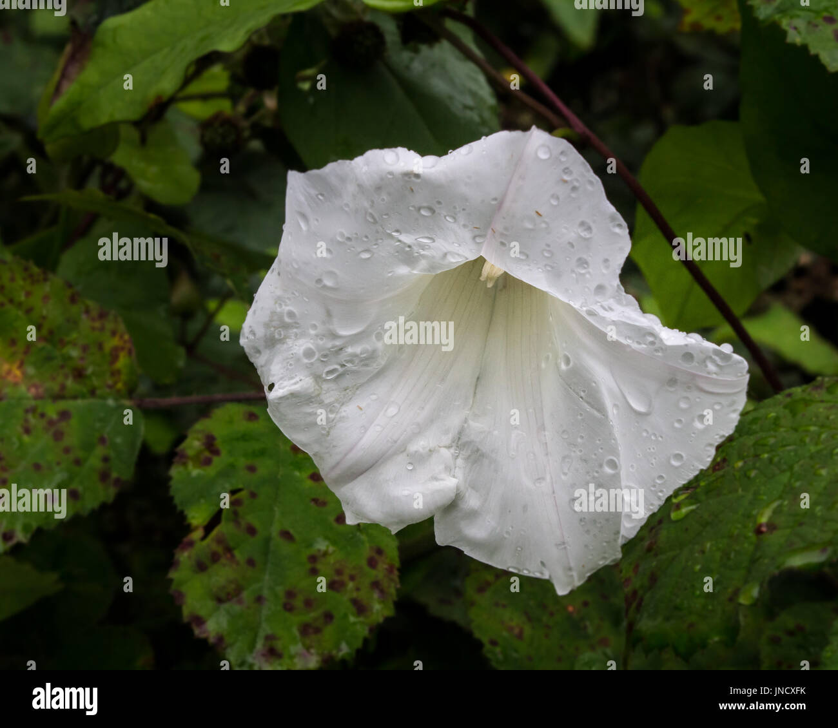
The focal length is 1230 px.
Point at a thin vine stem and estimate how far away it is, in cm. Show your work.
Position in the image: (629, 183)
Edge pixels: (448, 8), (780, 390)
Apparent span = sqrt((780 - 448)^2 + (390 - 8)^2) = 506 px
Real span ≈ 7.6 cm
Depth = focal length * real span / apparent span = 1230 * 7.6 / 506 = 18.5 cm
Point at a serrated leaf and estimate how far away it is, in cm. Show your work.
Position in the image: (273, 550)
Edge pixels: (200, 422), (336, 656)
Apparent span = sqrt((336 - 200)^2 + (656 - 422)^2) = 271 px
Real span ≈ 3.8 cm
Depth = focal length * real span / apparent span = 1230 * 3.8 / 271 = 17.2 cm
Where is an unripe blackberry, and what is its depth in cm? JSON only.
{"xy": [359, 44], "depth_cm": 19.5}
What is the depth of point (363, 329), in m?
0.171
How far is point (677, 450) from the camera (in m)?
0.159
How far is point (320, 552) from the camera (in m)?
0.173
